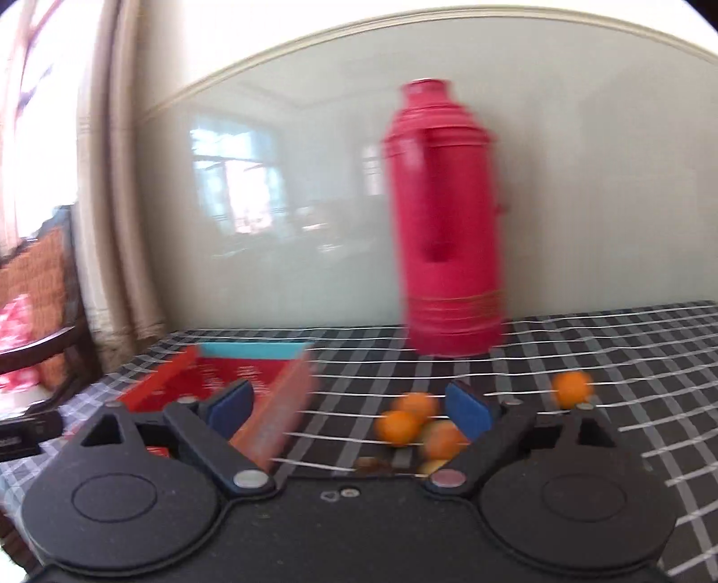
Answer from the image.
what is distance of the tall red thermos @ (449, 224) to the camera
It's roughly 0.359 meters from the lens.

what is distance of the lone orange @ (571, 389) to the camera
It's roughly 0.244 meters from the lens.

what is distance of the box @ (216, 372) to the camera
It's roughly 0.407 meters from the lens.

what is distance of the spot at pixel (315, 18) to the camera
It's roughly 0.450 meters from the lens.

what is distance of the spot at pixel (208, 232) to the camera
It's roughly 0.632 meters from the lens.

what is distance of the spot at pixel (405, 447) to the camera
It's roughly 0.260 meters from the lens.

